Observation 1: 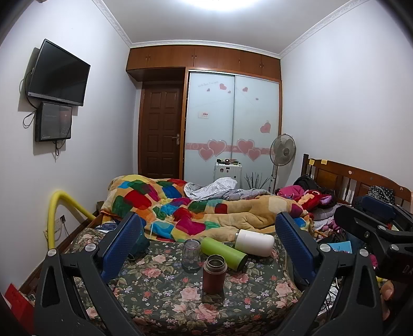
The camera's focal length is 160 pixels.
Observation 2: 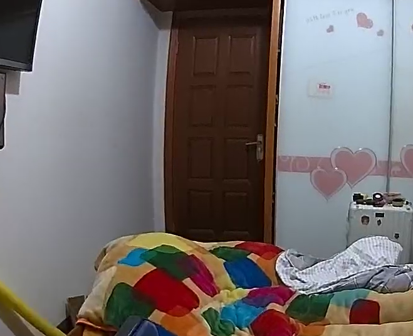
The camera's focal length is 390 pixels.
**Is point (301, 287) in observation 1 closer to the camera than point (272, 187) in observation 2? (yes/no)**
yes

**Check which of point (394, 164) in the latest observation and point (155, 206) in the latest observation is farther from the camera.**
point (155, 206) in the latest observation

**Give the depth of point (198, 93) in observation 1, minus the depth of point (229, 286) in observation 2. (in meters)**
1.10 meters

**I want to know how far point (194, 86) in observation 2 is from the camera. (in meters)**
around 3.17 meters

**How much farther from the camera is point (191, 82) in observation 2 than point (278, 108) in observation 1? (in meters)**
0.81 meters

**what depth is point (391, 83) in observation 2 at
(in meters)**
around 2.20 meters

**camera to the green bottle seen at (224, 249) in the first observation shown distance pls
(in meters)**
around 0.48 meters

